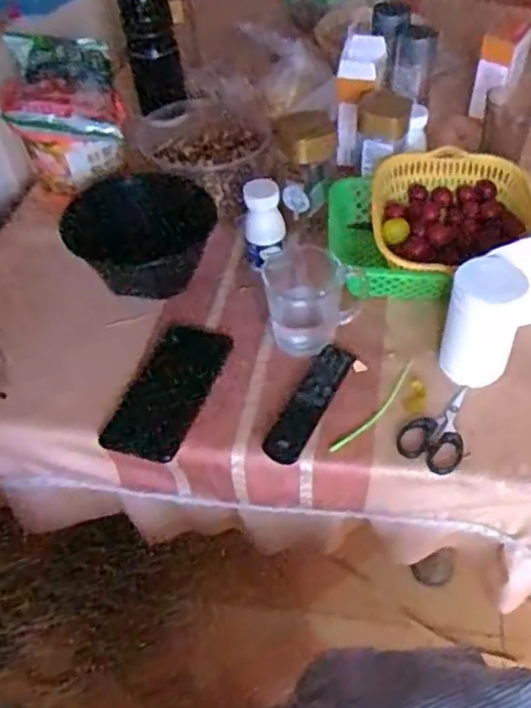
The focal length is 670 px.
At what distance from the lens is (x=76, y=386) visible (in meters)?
0.742

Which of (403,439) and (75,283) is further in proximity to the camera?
(75,283)

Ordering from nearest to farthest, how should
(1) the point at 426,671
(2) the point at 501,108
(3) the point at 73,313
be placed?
(1) the point at 426,671, (3) the point at 73,313, (2) the point at 501,108

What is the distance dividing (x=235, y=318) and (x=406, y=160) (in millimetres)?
296

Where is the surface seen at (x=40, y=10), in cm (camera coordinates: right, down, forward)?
(-34.3, -54.3, 111.4)

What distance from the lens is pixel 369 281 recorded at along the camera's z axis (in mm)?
756

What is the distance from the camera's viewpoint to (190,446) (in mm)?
677

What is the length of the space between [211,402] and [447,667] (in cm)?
34.2

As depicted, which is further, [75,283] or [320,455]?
[75,283]

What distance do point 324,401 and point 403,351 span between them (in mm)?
115

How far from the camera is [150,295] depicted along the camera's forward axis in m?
0.802

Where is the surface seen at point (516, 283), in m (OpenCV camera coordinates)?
(0.247, -0.070, 0.626)

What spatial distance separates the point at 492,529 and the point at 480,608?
0.341 meters

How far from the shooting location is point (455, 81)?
1.066 metres

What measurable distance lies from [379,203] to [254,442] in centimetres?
36.2

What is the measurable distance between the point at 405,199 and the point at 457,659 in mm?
538

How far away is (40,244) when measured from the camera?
896 millimetres

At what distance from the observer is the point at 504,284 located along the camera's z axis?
0.626 m

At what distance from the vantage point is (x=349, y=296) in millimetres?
772

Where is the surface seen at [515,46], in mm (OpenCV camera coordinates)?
(365, -450, 917)

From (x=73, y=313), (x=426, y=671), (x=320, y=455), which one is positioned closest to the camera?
(x=426, y=671)

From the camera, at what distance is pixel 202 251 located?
822mm

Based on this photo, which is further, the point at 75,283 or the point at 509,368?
the point at 75,283
